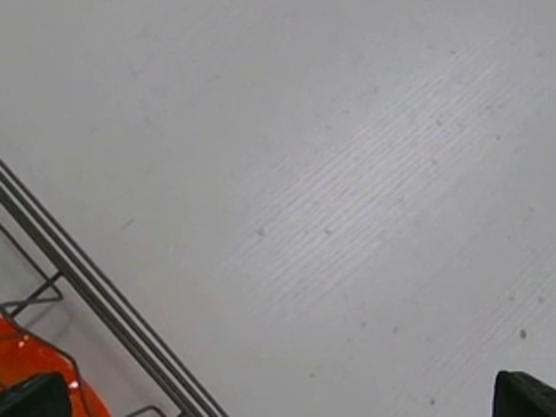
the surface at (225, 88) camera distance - 0.47 meters
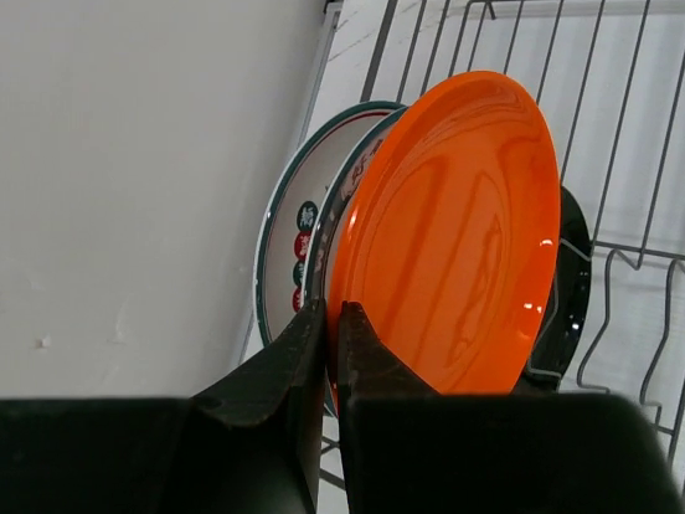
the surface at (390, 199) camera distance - 0.16 meters
